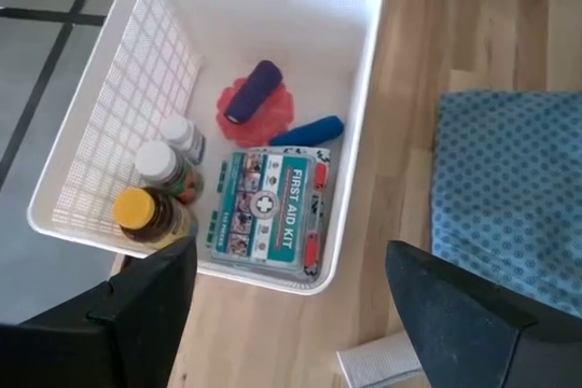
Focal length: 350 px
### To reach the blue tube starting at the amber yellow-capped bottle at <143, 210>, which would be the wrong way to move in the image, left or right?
left

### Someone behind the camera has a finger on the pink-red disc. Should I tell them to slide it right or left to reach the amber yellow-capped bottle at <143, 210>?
left

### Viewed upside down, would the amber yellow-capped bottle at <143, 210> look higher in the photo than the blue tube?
yes

